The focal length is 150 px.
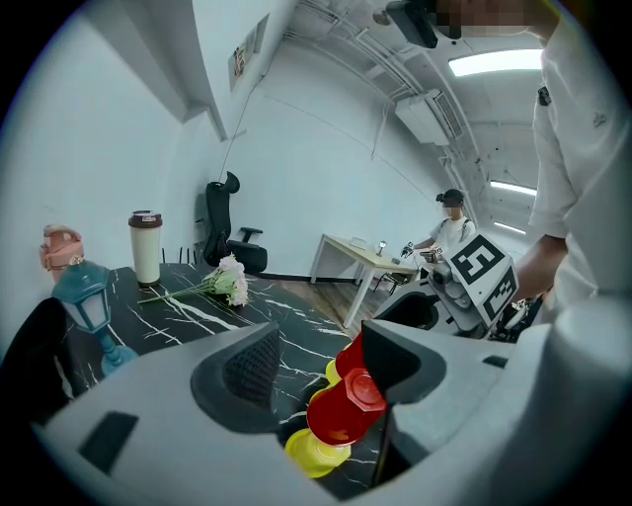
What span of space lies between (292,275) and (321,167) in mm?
1458

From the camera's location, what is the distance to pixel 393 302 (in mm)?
208

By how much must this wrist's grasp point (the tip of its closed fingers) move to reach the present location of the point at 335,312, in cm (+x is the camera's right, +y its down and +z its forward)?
(18.0, 67.7, 153.1)

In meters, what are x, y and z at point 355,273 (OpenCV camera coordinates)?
(0.638, 0.418, 2.583)

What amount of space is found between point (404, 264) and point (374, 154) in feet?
5.357

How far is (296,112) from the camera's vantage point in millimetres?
1320

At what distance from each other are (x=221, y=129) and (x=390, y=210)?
8.381 ft

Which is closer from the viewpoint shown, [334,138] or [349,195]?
[334,138]

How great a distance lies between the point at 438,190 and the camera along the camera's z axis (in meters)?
2.979

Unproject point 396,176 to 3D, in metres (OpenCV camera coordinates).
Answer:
(1.327, -1.259, 2.241)

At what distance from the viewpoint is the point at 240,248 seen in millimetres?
1091

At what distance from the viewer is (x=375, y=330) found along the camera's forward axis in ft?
0.246

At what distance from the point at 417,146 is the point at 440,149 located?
2.206 feet

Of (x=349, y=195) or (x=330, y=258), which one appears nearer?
(x=349, y=195)

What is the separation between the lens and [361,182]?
1997 millimetres

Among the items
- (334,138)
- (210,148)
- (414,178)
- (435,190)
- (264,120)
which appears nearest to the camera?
(210,148)

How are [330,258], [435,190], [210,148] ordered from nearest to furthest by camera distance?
[210,148]
[330,258]
[435,190]

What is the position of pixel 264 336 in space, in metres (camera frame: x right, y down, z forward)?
(-0.030, 0.047, 0.071)

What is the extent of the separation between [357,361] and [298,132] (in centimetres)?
195.7

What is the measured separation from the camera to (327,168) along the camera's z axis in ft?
5.651

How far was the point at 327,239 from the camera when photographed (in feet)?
6.384

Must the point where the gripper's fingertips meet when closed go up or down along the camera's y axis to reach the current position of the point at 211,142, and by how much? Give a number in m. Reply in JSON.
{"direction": "up", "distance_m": 0.889}

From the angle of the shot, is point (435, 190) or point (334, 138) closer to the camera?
point (334, 138)

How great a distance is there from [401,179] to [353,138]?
118.9 centimetres

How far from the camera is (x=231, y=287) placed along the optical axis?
346mm

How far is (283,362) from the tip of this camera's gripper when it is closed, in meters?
0.230

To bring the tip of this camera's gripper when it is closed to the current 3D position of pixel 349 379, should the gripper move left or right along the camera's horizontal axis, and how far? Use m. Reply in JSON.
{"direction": "right", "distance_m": 0.019}
